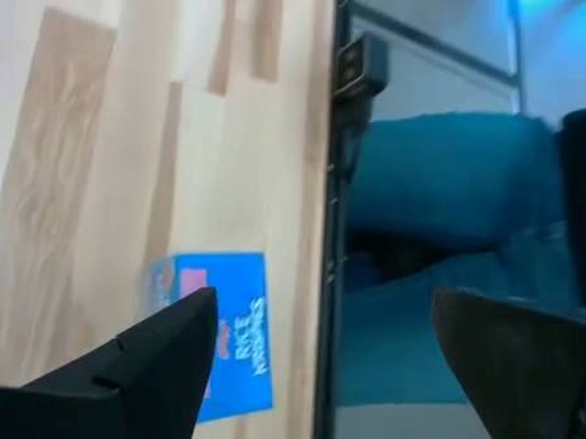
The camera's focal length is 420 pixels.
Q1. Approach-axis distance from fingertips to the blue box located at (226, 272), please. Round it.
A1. About 7cm, forward only.

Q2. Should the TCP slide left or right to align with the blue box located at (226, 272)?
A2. Left, as far as I can tell.

